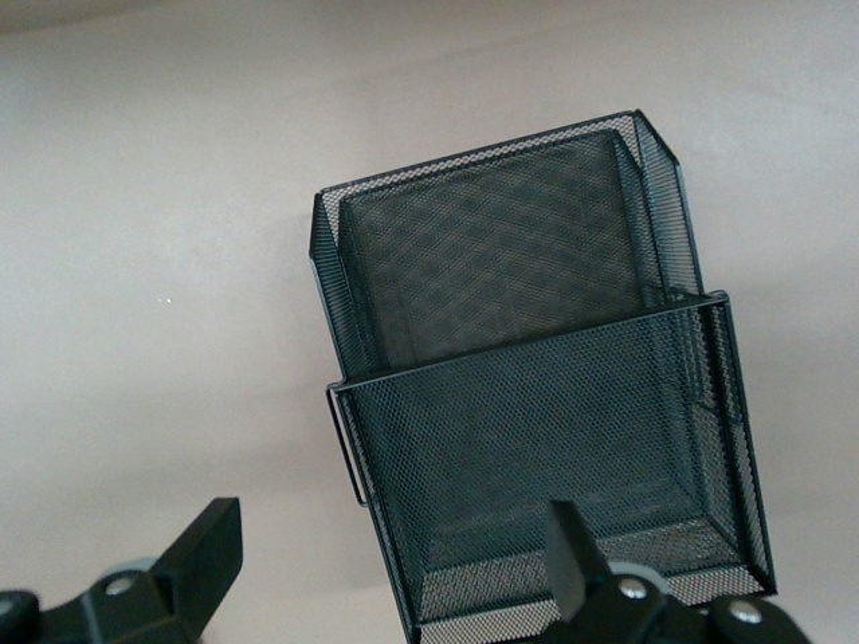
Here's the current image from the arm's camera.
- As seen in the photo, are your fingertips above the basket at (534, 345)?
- No.
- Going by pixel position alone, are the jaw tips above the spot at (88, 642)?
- Yes.
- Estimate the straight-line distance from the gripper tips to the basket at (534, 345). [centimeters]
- The distance separating the basket at (534, 345) from the fingertips is 18.0 cm.
